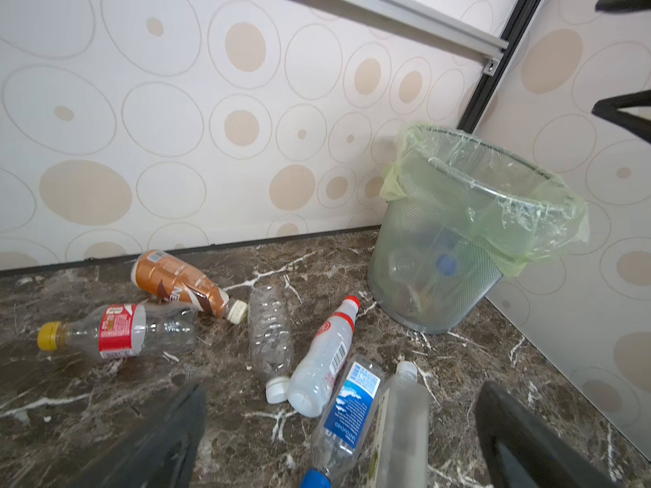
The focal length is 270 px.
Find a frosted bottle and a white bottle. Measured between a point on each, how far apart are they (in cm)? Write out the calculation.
Frosted bottle: pixel (402, 422), depth: about 32.9 cm
White bottle: pixel (323, 359), depth: about 35.7 cm
Offset across the image: about 11.4 cm
Depth offset = 35.7 - 32.9 = 2.8 cm
Distance = sqrt(offset across the image^2 + depth offset^2) = sqrt(11.4^2 + 2.8^2) = 11.7 cm
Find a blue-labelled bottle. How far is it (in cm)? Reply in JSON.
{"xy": [349, 406], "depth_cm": 32.4}
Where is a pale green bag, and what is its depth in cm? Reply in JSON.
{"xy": [535, 220], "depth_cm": 32.3}
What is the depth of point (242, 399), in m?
0.35
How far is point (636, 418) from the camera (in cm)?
49.9
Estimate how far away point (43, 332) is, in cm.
31.0
